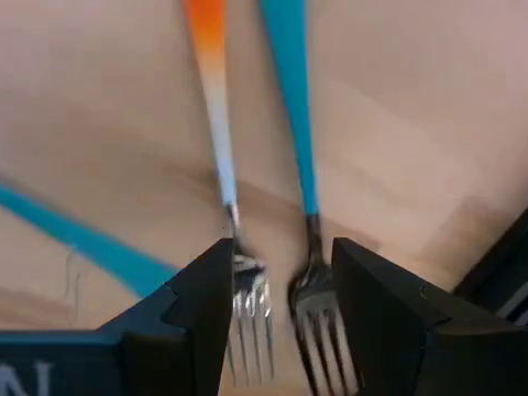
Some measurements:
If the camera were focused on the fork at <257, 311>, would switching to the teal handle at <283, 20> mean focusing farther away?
no

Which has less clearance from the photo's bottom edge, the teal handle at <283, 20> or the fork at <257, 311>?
the fork

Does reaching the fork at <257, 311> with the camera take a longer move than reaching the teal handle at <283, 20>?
yes

